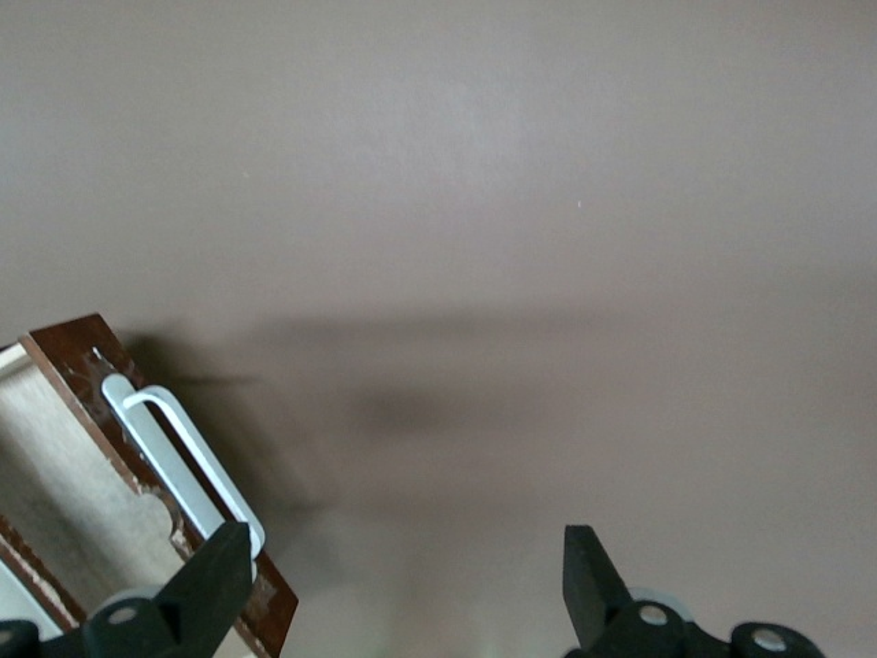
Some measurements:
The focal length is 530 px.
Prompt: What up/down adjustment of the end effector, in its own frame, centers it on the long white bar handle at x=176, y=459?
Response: 9.6 cm down.

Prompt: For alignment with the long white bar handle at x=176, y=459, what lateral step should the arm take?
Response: 20.9 cm left.

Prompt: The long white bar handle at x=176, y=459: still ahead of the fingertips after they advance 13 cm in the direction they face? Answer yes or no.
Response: Yes.

